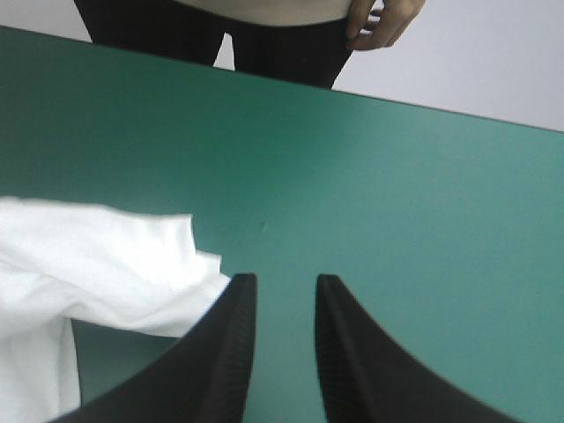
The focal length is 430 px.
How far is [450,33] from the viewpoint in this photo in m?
1.74

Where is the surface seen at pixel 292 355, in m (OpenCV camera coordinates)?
(0.007, 0.104, 0.277)

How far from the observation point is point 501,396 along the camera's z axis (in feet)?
0.93

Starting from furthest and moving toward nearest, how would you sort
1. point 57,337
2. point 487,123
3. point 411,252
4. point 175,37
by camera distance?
point 175,37 > point 487,123 > point 411,252 > point 57,337

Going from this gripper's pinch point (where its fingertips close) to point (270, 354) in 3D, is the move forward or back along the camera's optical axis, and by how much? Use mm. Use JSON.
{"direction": "forward", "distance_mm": 153}

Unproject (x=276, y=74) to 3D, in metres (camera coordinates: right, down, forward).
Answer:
(-0.006, -0.154, 0.576)

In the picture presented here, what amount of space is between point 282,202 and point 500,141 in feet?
0.72

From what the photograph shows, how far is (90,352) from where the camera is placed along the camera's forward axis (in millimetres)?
261

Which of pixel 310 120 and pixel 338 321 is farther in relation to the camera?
pixel 310 120

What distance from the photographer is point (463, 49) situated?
1.70 meters

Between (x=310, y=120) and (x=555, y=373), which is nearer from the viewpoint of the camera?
(x=555, y=373)

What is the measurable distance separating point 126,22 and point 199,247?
343mm

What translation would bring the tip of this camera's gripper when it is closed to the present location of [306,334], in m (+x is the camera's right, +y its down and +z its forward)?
(0.015, 0.061, 0.163)

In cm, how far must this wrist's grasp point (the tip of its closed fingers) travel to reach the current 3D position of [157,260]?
17.7

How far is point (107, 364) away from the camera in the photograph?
0.848ft

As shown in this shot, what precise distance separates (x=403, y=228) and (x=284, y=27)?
0.29 meters

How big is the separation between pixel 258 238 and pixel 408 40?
158.1 cm

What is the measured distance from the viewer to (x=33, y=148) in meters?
0.32

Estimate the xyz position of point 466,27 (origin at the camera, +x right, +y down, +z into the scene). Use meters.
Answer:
(0.750, -0.660, 1.773)

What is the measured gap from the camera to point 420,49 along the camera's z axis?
166.4 centimetres

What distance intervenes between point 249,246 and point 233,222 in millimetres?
22

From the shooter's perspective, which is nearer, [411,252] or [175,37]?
[411,252]

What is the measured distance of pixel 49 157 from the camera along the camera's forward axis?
0.32m

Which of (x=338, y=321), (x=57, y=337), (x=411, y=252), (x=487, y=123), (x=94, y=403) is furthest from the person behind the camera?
(x=487, y=123)

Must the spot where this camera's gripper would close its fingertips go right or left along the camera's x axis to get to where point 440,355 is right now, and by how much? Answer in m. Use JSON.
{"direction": "right", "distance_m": 0.105}

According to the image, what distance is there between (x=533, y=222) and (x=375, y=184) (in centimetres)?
13.4

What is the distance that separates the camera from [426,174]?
37.1 centimetres
